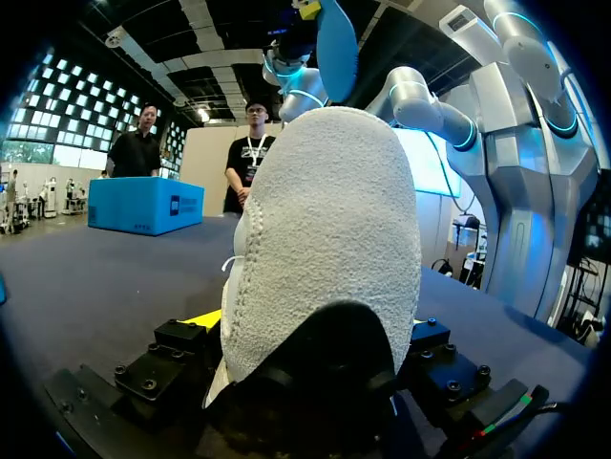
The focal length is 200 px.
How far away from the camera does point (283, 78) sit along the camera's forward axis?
409mm

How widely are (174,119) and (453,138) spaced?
7023 mm

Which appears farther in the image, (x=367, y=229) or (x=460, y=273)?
(x=460, y=273)

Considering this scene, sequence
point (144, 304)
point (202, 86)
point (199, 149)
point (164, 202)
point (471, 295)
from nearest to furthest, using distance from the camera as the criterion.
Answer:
point (144, 304), point (471, 295), point (164, 202), point (199, 149), point (202, 86)

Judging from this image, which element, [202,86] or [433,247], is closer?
[433,247]

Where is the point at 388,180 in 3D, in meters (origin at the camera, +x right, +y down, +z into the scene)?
(0.032, -0.021, 0.071)

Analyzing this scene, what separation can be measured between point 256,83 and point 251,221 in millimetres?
6009

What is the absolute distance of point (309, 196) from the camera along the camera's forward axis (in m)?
0.068

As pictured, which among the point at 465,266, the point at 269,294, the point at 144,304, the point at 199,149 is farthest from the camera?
the point at 199,149

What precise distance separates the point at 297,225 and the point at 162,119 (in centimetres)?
702.6

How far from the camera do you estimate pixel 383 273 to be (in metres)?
0.063

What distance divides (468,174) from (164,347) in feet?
2.504

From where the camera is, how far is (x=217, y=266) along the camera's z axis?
27.8 centimetres

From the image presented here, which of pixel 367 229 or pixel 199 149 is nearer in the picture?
pixel 367 229

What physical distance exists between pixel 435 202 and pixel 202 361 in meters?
2.855

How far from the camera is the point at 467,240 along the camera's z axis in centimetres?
215.0

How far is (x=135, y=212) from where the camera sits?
1.206 feet

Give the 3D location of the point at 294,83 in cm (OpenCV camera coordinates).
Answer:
(-2.4, -39.0, 41.9)

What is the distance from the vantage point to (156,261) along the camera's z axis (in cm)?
24.2

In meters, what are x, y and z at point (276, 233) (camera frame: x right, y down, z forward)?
(-0.009, 0.000, 0.066)

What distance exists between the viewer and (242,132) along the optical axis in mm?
2338

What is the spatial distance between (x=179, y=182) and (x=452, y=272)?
3.063 metres

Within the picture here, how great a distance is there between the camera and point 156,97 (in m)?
3.752
